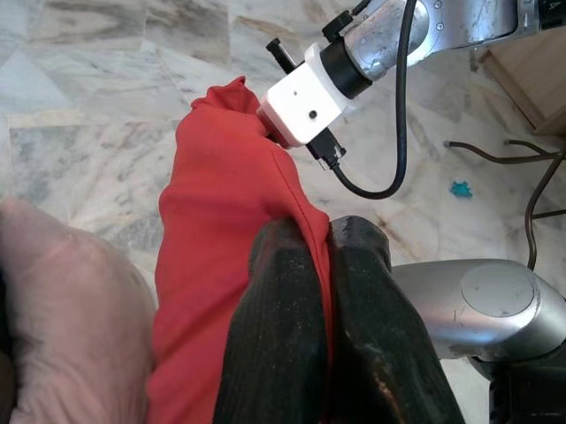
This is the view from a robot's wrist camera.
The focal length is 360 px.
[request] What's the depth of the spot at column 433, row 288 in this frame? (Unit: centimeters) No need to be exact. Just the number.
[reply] 32
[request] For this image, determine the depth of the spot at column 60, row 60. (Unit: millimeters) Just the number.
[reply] 1045
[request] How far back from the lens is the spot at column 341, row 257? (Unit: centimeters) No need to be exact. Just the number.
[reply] 7
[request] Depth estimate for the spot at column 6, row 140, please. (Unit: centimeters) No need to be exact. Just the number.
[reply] 88
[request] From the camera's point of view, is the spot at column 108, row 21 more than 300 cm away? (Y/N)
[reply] N.
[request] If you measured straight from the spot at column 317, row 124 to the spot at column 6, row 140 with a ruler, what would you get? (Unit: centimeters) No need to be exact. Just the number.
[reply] 95
